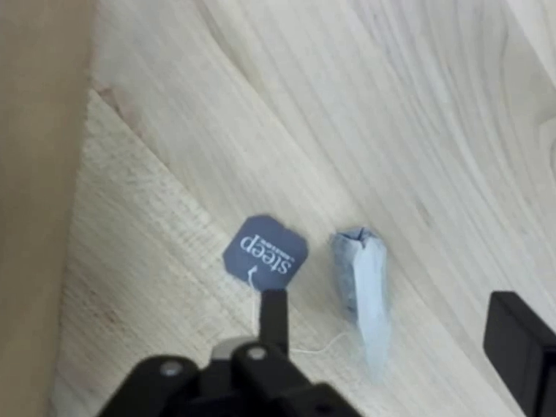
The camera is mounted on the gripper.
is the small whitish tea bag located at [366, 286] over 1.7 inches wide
no

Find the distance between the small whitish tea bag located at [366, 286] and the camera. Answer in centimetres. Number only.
21.1

